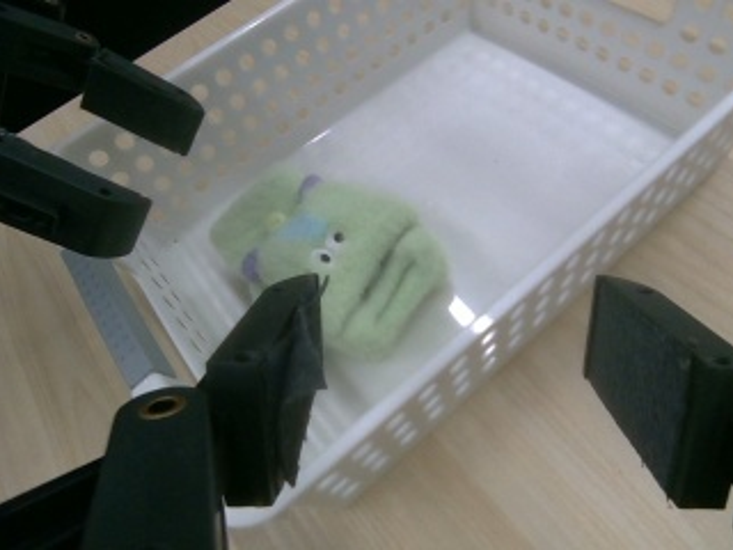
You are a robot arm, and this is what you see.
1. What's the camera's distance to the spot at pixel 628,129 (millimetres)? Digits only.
271
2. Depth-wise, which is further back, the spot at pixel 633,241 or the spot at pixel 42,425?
spot at pixel 42,425
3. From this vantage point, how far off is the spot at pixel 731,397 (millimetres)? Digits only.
65
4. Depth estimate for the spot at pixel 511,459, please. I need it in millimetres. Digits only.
205
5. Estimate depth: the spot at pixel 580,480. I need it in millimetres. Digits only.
195
